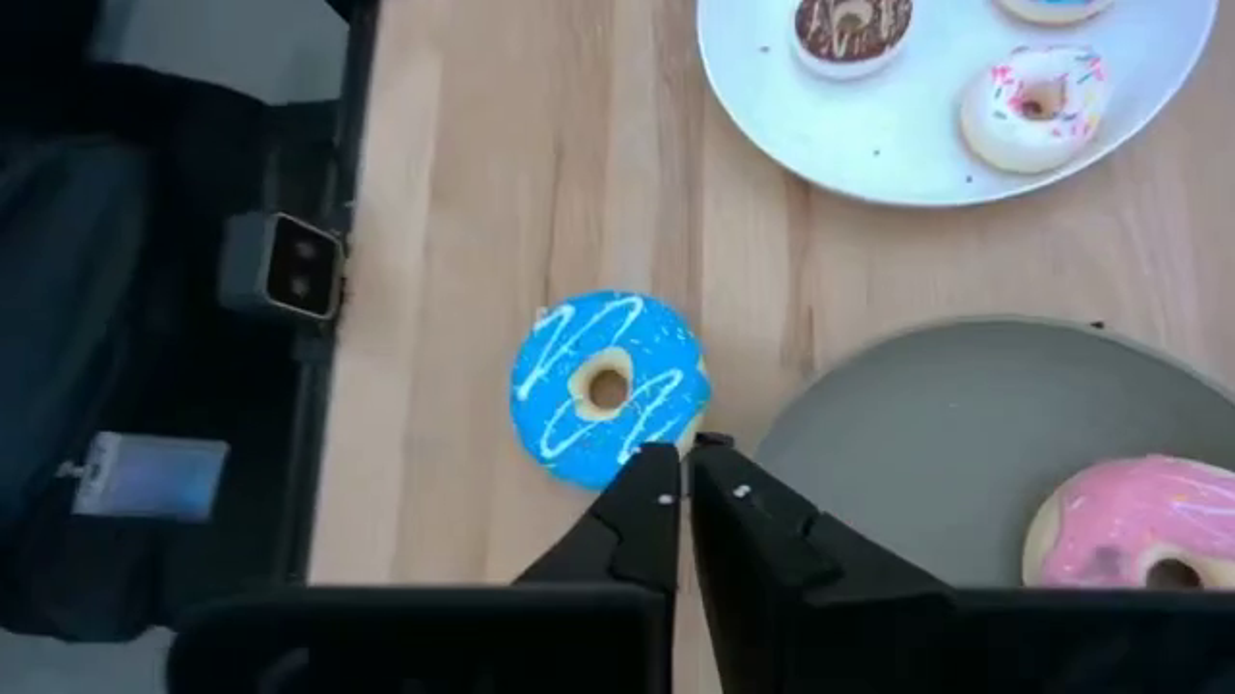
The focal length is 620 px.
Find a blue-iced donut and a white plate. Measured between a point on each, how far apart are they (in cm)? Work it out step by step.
Blue-iced donut: at (610, 330), depth ≈ 24.9 cm
White plate: at (863, 135), depth ≈ 25.6 cm
Difference across the image ≈ 13.2 cm
Depth difference = 25.6 − 24.9 = 0.7 cm
Straight-line distance = √(difference across the image² + depth difference²) = √(13.2² + 0.7²) = 13.2 cm
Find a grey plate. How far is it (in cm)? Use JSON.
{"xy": [936, 434], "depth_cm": 23.2}
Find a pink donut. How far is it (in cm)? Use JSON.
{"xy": [1133, 521], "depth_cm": 18.8}
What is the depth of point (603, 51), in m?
0.32
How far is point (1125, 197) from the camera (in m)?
0.23
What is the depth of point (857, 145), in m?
0.26
